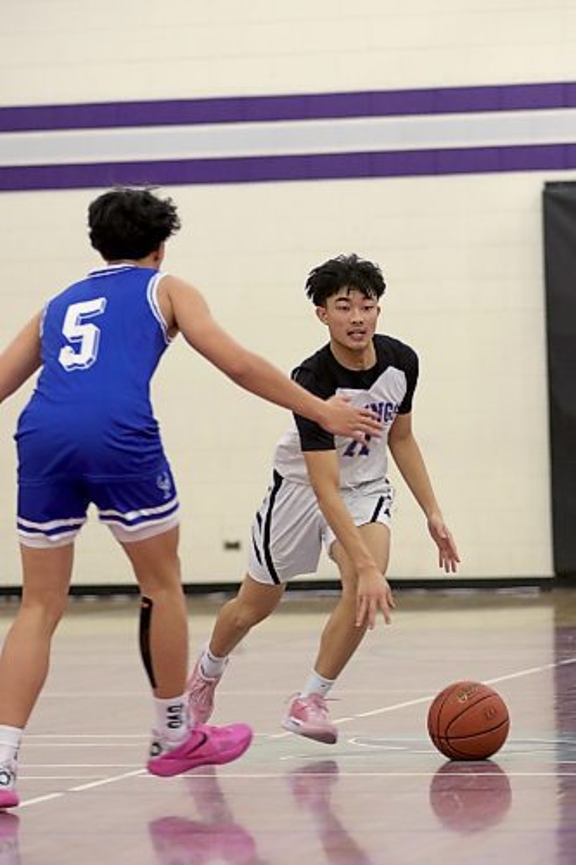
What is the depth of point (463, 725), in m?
11.79
